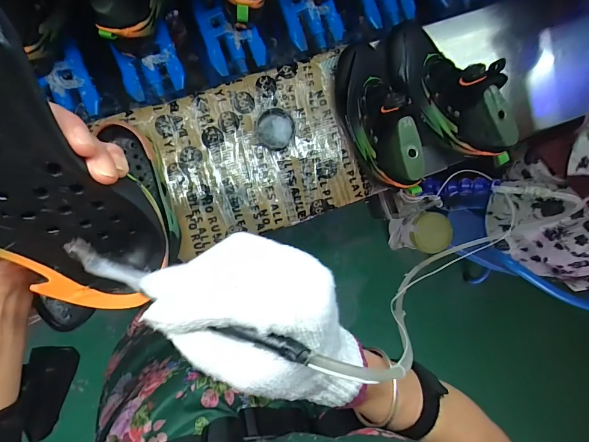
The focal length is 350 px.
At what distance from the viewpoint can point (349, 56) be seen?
53.4cm

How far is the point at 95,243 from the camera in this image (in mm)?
235

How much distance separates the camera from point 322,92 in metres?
0.569

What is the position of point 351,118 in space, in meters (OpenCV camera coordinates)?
(0.088, -0.161, 0.545)

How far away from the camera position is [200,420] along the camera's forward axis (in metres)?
0.303

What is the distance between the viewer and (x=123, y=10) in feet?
1.485

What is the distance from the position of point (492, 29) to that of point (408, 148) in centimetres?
38.7

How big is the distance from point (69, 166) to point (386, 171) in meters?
0.422

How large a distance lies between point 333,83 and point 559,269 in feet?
2.395

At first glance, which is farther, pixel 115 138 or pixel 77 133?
pixel 115 138

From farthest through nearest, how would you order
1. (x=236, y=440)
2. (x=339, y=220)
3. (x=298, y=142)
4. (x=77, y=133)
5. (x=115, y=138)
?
1. (x=339, y=220)
2. (x=298, y=142)
3. (x=115, y=138)
4. (x=236, y=440)
5. (x=77, y=133)

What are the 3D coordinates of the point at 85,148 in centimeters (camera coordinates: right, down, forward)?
(-10.8, -3.8, 18.0)

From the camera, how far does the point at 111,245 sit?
0.797 feet

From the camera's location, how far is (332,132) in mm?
575

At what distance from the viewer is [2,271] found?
0.217 m

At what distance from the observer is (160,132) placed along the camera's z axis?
1.743ft

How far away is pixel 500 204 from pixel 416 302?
906mm

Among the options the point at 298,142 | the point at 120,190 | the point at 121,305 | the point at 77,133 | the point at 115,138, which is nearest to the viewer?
the point at 77,133

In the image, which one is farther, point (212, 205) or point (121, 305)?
point (212, 205)

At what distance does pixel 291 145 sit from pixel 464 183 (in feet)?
0.874

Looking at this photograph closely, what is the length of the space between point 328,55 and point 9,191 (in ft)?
1.646

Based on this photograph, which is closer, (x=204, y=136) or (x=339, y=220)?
(x=204, y=136)

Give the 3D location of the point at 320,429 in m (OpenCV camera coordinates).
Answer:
(0.024, 0.192, 0.321)
